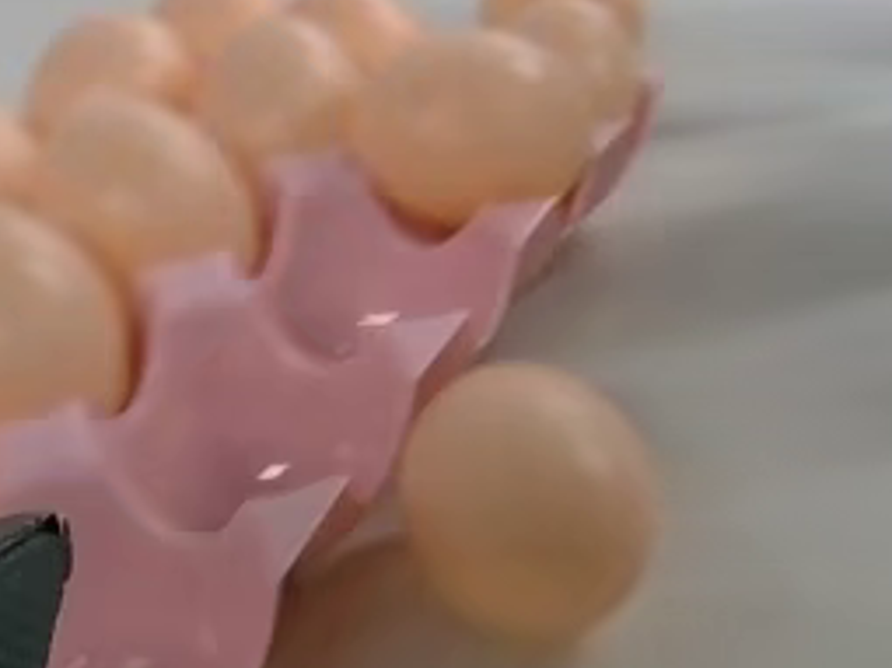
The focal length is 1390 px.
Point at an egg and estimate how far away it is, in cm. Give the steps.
Location: (529, 484)
Opposite edges: (428, 403), (623, 599)
Apparent size = √((623 − 428)² + (599 − 403)²) = 276 px
Actual size ≈ 4.6 cm
Distance = focal length × actual size / apparent size = 1390 × 4.6 / 276 = 23.2 cm
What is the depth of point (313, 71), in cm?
27.8
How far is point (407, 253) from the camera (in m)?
0.26
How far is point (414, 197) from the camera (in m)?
0.26
